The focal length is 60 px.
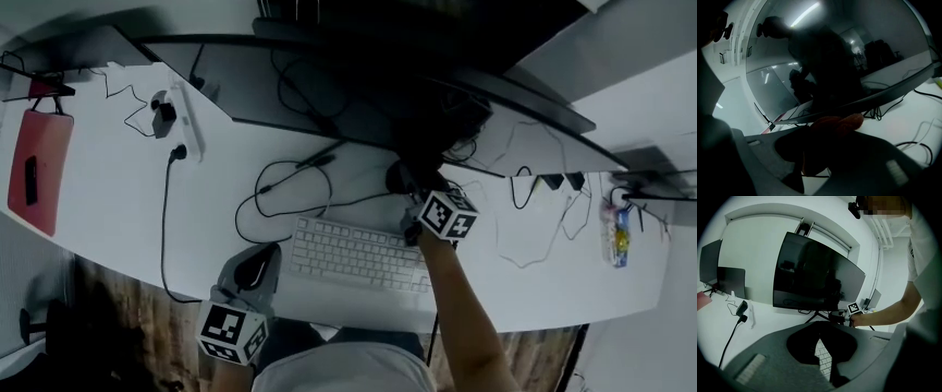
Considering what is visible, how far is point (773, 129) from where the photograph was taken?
390mm
